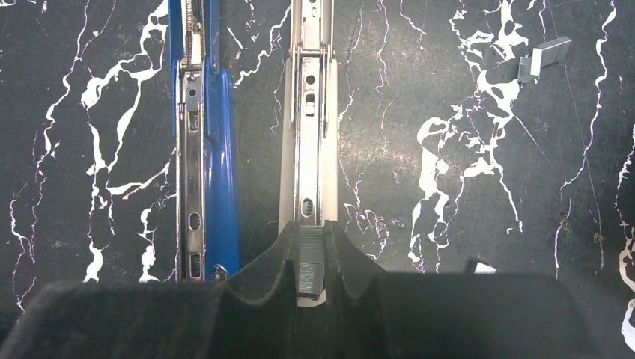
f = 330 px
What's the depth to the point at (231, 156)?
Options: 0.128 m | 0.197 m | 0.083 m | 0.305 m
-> 0.197 m
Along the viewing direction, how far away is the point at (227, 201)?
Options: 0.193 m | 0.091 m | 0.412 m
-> 0.193 m
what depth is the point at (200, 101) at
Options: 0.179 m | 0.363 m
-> 0.179 m
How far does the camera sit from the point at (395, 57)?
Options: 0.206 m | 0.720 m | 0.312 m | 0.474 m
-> 0.206 m
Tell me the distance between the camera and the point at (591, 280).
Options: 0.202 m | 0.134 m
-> 0.202 m
